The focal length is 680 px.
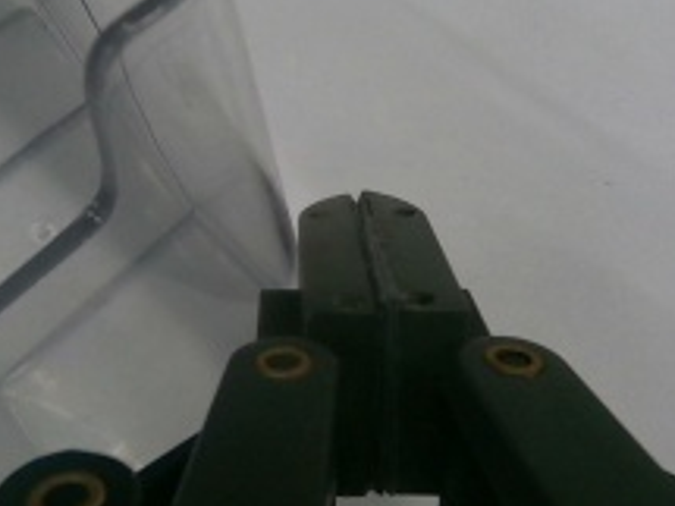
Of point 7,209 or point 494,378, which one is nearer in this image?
point 494,378

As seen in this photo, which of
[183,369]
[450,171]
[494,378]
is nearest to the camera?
[494,378]

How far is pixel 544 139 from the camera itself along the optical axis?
0.499ft

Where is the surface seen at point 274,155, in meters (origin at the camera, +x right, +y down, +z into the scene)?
(-0.014, -0.022, 0.154)

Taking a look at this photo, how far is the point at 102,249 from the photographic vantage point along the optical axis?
145mm

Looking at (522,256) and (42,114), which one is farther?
(42,114)

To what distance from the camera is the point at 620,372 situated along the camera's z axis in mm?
132

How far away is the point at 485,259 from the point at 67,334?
86mm

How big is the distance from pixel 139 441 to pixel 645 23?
5.71 inches

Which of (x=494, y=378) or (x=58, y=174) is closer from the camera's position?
(x=494, y=378)

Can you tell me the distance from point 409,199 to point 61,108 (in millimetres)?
89

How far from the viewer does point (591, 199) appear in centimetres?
14.6

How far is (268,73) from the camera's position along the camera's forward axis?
16.3 cm

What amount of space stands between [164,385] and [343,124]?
0.230ft

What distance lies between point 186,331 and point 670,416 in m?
0.091

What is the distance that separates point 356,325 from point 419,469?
0.017 metres

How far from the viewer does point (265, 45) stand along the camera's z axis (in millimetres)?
166

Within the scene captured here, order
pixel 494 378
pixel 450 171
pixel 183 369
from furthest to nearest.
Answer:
pixel 450 171 → pixel 183 369 → pixel 494 378

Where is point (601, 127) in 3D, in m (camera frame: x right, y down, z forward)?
(0.058, -0.028, 0.152)

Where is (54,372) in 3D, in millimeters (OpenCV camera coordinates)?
(-55, 23, 131)

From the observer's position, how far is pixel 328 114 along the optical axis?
0.158 m

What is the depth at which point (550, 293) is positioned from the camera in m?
0.139

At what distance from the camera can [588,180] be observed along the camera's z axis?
0.148 m
